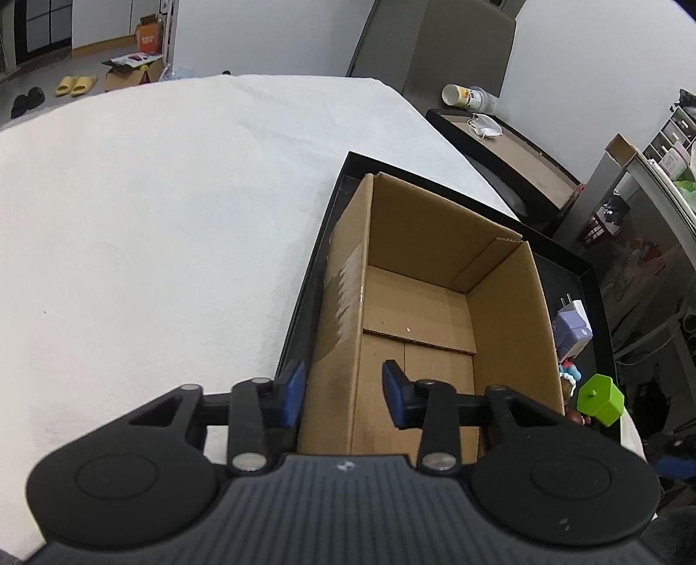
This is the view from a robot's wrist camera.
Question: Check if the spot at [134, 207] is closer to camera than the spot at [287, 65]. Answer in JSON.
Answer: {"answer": true}

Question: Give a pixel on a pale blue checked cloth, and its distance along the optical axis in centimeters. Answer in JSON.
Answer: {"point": null, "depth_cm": null}

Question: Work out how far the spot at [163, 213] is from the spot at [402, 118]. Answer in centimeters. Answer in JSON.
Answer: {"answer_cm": 46.1}

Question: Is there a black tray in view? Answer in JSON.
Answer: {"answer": true}

